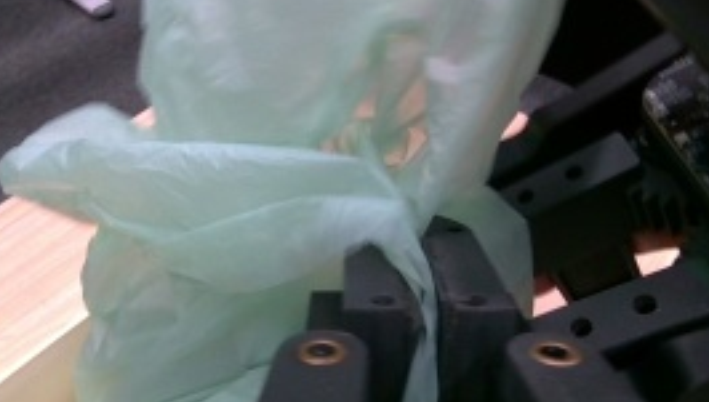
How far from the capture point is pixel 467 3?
0.100m

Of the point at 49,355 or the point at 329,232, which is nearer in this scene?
the point at 329,232

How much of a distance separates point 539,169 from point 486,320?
0.168 feet

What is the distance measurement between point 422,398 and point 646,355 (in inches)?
1.55

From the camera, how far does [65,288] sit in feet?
1.223

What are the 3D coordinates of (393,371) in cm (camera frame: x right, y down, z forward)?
(0.5, 2.4, 8.1)

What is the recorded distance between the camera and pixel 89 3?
1693mm

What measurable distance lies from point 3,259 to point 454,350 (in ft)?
1.296

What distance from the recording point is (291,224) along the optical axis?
0.103 metres

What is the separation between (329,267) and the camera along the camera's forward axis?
4.19 inches

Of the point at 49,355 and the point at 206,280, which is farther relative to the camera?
the point at 49,355

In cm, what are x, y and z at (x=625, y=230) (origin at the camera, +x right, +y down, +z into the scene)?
(5.6, 0.6, 11.9)

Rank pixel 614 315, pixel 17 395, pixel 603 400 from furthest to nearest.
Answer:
pixel 17 395, pixel 614 315, pixel 603 400

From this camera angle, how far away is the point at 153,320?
0.115 m

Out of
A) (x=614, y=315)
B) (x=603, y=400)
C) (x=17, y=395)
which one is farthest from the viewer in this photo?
(x=17, y=395)

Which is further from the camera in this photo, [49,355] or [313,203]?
[49,355]

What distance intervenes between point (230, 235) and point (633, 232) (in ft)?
0.266

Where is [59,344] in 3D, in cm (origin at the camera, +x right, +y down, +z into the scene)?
(-9.8, 4.8, 19.0)

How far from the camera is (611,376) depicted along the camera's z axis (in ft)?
0.218

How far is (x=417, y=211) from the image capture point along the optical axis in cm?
11.1

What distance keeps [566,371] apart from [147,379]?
0.081m

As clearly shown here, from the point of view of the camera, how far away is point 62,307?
363 millimetres

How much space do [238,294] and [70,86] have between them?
1583 mm
